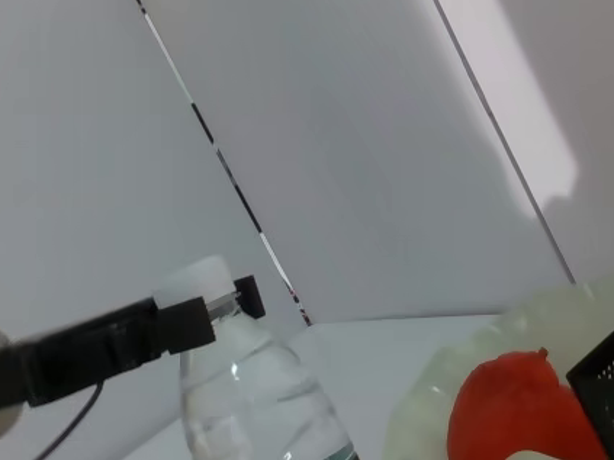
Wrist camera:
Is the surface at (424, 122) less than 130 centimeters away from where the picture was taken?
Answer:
Yes
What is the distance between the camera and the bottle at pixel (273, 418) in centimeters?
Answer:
41.6
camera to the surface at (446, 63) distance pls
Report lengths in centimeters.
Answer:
66.3
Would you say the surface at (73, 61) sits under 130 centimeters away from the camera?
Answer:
Yes
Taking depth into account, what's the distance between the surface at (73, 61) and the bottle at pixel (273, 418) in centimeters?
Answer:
61.8
